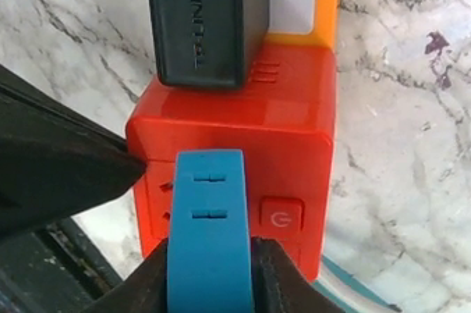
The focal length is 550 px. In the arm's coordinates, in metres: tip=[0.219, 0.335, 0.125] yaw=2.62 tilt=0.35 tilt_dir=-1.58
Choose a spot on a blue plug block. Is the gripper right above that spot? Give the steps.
Blue plug block: at (209, 258)
Spot straight below the gripper: (222, 249)
Error right in the picture ≈ 0.005 m, after correcting for the viewing angle (in raw pixels, the point is left of the landing spot)
Error up in the picture ≈ 0.024 m
Picture right, in the arm's axes = (cos(yaw), sin(yaw)) = (cos(2.62), sin(2.62)) = (-0.867, 0.498)
Picture up, in the arm's axes = (-sin(yaw), cos(yaw)) = (-0.498, -0.867)
Move = error right · picture right + error up · picture up = 0.005 · (-0.867, 0.498) + 0.024 · (-0.498, -0.867) = (-0.016, -0.018) m
Target = tip + move = (0.219, 0.335) + (-0.016, -0.018) = (0.203, 0.317) m
Distance to move = √((-0.016)² + (-0.018)²) = 0.024 m
Lined up (within 0.02 m)? 0.024 ≥ 0.02, so no
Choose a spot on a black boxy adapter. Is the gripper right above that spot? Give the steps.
Black boxy adapter: at (209, 7)
Spot straight below the gripper: (222, 249)
Error right in the picture ≈ -0.006 m
Error up in the picture ≈ 0.057 m
Picture right, in the arm's axes = (cos(yaw), sin(yaw)) = (cos(2.62), sin(2.62)) = (-0.867, 0.498)
Picture up, in the arm's axes = (-sin(yaw), cos(yaw)) = (-0.498, -0.867)
Move = error right · picture right + error up · picture up = -0.006 · (-0.867, 0.498) + 0.057 · (-0.498, -0.867) = (-0.023, -0.052) m
Target = tip + move = (0.219, 0.335) + (-0.023, -0.052) = (0.196, 0.283) m
Distance to move = √((-0.023)² + (-0.052)²) = 0.057 m
Lined up (within 0.02 m)? 0.057 ≥ 0.02, so no
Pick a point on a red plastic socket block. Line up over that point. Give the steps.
Red plastic socket block: at (278, 118)
Spot straight below the gripper: (222, 249)
Error right in the picture ≈ 0.012 m
Error up in the picture ≈ 0.029 m
Picture right, in the arm's axes = (cos(yaw), sin(yaw)) = (cos(2.62), sin(2.62)) = (-0.867, 0.498)
Picture up, in the arm's axes = (-sin(yaw), cos(yaw)) = (-0.498, -0.867)
Move = error right · picture right + error up · picture up = 0.012 · (-0.867, 0.498) + 0.029 · (-0.498, -0.867) = (-0.025, -0.019) m
Target = tip + move = (0.219, 0.335) + (-0.025, -0.019) = (0.194, 0.316) m
Distance to move = √((-0.025)² + (-0.019)²) = 0.031 m
Lined up already (within 0.02 m)? 0.031 ≥ 0.02, so no
